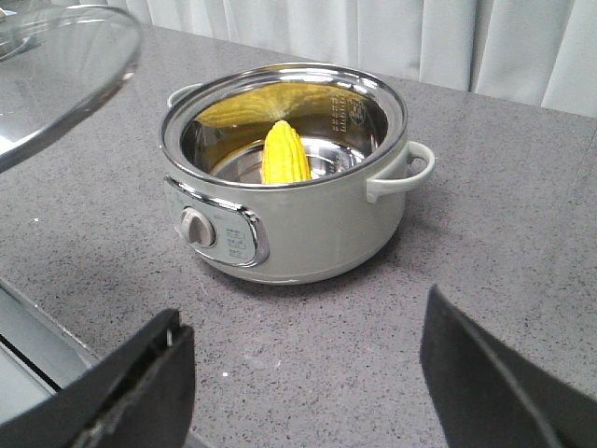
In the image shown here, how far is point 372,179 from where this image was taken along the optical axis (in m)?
0.378

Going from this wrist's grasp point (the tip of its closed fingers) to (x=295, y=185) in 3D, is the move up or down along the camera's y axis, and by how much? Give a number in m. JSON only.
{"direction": "up", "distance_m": 0.054}

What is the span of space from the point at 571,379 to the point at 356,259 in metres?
0.193

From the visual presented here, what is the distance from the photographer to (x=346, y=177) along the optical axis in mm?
368

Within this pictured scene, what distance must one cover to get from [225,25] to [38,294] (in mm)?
698

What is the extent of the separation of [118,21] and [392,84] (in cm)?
53.5

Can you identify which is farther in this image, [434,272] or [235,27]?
[235,27]

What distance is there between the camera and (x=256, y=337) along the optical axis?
1.359 feet

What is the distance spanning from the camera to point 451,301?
43.0 centimetres

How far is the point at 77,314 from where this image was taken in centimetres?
45.2

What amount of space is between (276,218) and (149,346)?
0.286 metres

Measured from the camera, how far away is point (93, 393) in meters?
0.077

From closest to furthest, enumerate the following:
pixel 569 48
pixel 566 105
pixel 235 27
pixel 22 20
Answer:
pixel 22 20, pixel 569 48, pixel 566 105, pixel 235 27

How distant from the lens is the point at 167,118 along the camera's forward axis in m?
0.459

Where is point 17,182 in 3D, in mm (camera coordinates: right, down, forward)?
(-382, -42, 637)

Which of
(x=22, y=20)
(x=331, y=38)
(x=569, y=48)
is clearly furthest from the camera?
(x=331, y=38)

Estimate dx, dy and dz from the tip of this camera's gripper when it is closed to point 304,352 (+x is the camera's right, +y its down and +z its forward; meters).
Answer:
(0.005, 0.089, 0.282)

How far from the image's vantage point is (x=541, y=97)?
2.258 feet

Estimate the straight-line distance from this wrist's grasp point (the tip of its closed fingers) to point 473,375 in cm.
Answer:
4.3

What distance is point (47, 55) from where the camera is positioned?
0.341 metres

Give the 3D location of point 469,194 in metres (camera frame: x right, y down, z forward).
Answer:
(0.206, -0.022, 0.546)

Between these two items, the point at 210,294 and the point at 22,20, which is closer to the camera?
the point at 22,20

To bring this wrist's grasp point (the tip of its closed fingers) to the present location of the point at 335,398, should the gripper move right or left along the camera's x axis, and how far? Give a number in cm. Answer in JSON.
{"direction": "right", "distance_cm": 2.8}

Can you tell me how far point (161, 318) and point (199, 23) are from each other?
102.8cm

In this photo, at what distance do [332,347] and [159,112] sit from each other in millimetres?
532

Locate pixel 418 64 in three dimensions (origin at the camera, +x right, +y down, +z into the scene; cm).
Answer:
(20.2, -24.5, 76.2)
